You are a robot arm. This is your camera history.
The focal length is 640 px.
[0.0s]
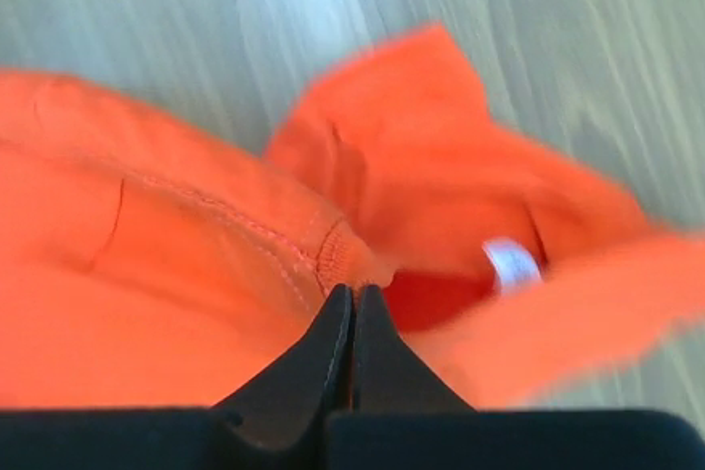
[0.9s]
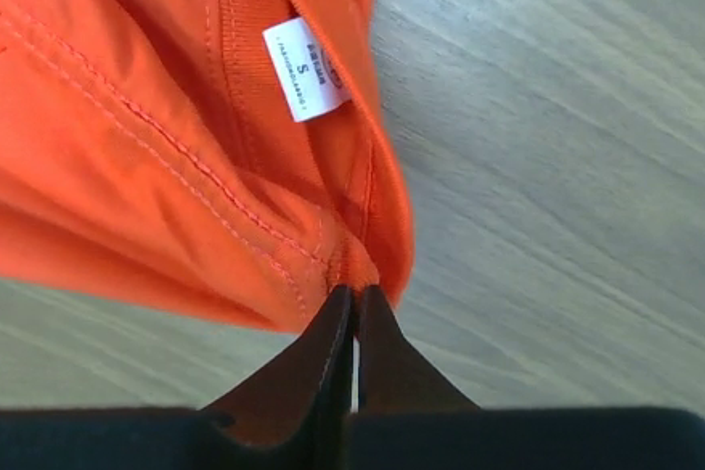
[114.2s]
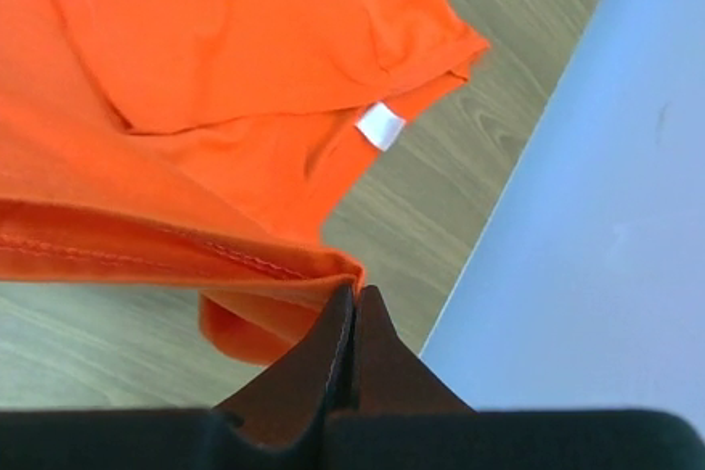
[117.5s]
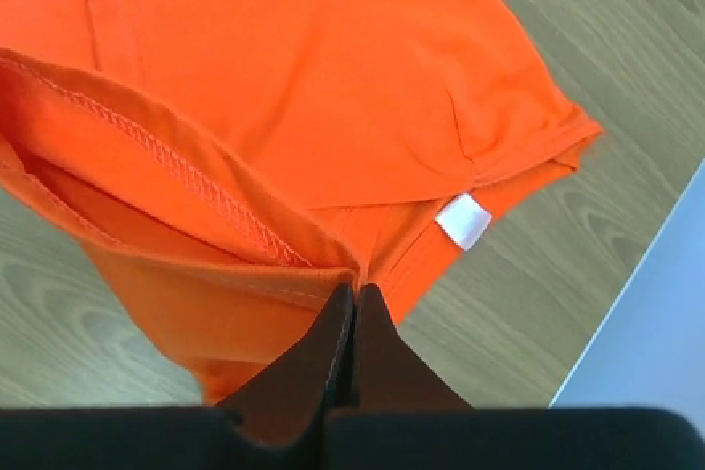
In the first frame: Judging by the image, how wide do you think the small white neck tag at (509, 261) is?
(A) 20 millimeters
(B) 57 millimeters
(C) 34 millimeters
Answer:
A
